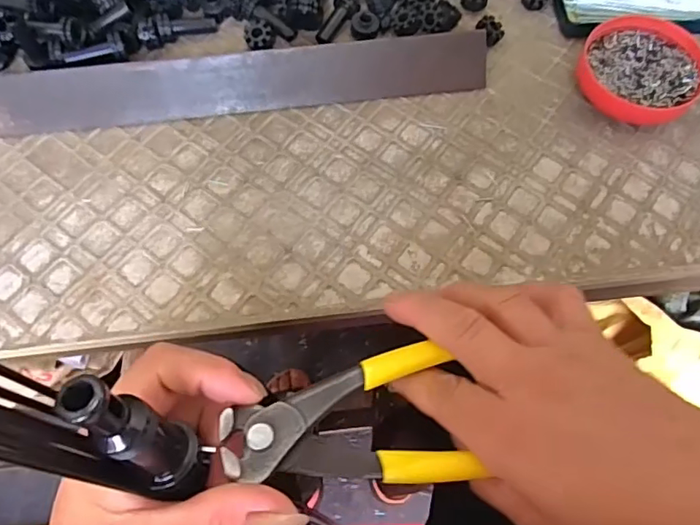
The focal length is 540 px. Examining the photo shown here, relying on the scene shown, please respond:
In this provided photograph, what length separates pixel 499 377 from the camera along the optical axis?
0.686 feet

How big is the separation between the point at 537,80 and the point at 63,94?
0.308 meters

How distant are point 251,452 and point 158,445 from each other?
0.107ft

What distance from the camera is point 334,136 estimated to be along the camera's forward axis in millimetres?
347

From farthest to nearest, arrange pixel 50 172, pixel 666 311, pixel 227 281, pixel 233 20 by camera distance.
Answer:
pixel 666 311
pixel 233 20
pixel 50 172
pixel 227 281

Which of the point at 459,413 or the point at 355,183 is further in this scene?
the point at 355,183

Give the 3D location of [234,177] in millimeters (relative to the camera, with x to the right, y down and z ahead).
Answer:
(-71, -52, 335)

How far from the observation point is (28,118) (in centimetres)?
35.1

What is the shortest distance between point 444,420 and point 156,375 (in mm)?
112

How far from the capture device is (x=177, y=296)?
0.303 m

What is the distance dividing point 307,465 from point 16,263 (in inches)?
8.67

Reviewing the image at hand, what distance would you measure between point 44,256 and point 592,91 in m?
0.353

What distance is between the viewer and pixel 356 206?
12.80 inches

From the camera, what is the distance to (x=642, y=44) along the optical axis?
0.365m

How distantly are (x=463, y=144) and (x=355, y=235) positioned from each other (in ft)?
0.311

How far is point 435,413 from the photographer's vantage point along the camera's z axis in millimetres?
216

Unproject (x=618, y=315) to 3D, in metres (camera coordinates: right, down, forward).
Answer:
(0.398, 0.079, 0.777)

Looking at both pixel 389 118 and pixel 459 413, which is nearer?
pixel 459 413

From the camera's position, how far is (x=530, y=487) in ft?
0.630

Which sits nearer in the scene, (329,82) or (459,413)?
(459,413)

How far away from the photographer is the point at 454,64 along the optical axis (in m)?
0.355

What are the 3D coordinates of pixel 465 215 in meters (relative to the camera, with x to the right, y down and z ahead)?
(0.070, -0.028, 0.322)

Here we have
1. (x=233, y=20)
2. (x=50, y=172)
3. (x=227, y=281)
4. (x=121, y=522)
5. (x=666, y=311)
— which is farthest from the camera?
(x=666, y=311)
